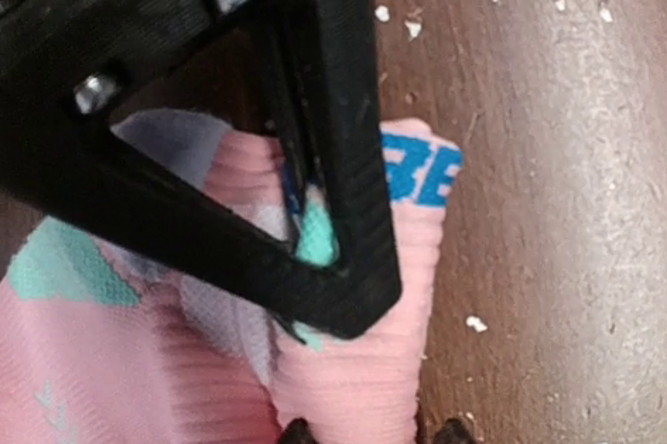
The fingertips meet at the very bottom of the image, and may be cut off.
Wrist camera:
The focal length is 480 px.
Question: Give the straight-line distance between the sock at column 93, row 392 and the tool tip. Measure in cm.
Answer: 8.4 cm

